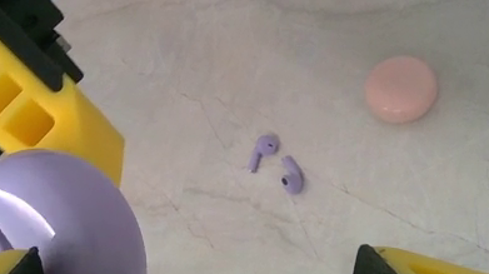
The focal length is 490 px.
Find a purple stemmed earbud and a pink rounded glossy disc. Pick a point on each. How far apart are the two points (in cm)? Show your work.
Purple stemmed earbud: pixel (292, 180), depth ≈ 36.3 cm
Pink rounded glossy disc: pixel (403, 84), depth ≈ 34.2 cm
Offset across the image ≈ 10.2 cm
Depth offset = 36.3 - 34.2 = 2.1 cm
Distance = √(offset across the image² + depth offset²) = √(10.2² + 2.1²) = 10.4 cm
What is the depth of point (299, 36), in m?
0.435
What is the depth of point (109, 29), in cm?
60.3
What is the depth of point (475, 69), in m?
0.336
